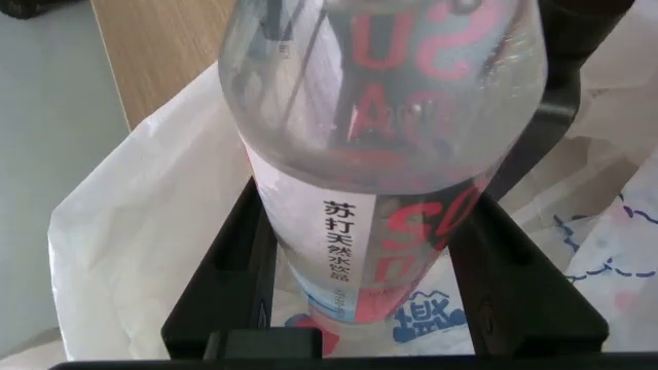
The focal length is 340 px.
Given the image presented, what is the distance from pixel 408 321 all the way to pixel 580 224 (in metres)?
0.118

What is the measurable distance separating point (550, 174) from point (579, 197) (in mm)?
23

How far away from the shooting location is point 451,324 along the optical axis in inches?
7.24

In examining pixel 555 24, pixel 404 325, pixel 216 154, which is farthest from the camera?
pixel 404 325

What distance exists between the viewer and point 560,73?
132 mm

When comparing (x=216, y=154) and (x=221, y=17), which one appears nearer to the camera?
(x=216, y=154)

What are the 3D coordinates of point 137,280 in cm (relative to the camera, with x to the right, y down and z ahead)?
(-7.9, 4.0, 13.9)

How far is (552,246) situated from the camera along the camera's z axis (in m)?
0.196

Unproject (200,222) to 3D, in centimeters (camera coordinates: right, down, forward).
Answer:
(-6.1, 1.9, 16.0)

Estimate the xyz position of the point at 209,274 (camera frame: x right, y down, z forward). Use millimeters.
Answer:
(-27, 21, 75)

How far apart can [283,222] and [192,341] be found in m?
0.031

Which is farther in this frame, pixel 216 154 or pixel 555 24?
pixel 216 154

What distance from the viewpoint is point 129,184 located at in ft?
0.434

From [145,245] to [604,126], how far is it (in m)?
0.273

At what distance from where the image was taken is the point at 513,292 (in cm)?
7.2

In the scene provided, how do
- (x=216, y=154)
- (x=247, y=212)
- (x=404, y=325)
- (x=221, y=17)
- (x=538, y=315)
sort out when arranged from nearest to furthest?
(x=538, y=315) < (x=247, y=212) < (x=216, y=154) < (x=404, y=325) < (x=221, y=17)

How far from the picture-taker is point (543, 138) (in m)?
0.142

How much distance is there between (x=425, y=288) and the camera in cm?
19.7

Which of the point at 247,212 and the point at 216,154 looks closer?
the point at 247,212

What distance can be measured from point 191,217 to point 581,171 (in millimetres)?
244

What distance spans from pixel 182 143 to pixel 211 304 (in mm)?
90

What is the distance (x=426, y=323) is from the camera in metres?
0.188

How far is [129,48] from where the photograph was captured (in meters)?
0.308
